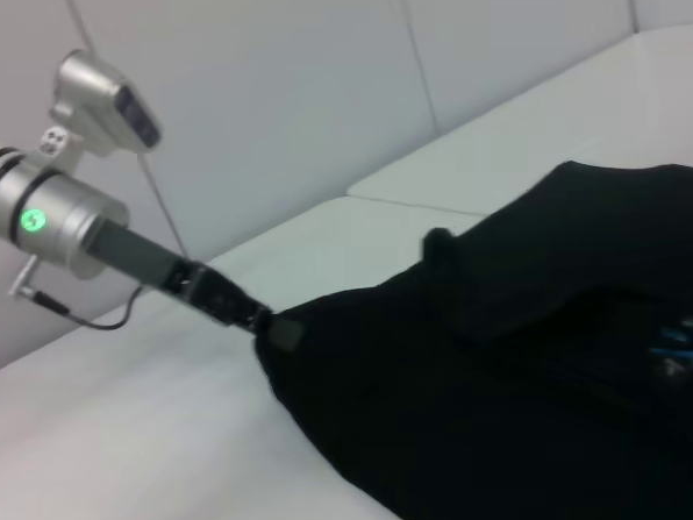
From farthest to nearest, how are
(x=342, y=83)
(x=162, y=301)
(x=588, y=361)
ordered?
1. (x=342, y=83)
2. (x=162, y=301)
3. (x=588, y=361)

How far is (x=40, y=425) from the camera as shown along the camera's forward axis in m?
0.59

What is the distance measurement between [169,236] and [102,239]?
0.39 metres

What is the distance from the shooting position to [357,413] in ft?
1.43

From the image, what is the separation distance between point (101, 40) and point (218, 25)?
0.433ft

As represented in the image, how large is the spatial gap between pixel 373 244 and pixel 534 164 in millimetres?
204

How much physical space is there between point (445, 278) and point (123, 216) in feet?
0.81

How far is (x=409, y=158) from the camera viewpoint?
947 mm

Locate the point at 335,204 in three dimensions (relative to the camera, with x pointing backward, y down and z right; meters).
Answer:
(-0.874, -0.069, -0.014)

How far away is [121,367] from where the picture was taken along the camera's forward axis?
642 mm

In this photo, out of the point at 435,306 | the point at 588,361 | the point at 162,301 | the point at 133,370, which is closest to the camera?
the point at 588,361

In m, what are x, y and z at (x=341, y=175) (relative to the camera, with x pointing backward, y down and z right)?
(-0.940, -0.113, -0.007)

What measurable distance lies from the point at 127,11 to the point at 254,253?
0.961ft

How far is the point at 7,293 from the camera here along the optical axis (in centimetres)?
75.6

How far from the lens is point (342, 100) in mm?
919

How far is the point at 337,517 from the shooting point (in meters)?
0.37

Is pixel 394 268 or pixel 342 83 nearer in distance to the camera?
pixel 394 268

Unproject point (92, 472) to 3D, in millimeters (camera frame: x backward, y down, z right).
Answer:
(-495, 149, -177)

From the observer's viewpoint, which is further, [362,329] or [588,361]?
[362,329]

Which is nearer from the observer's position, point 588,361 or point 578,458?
point 578,458

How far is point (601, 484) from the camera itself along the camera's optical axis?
325 mm

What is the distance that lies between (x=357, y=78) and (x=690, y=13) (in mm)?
534

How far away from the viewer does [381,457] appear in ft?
1.29
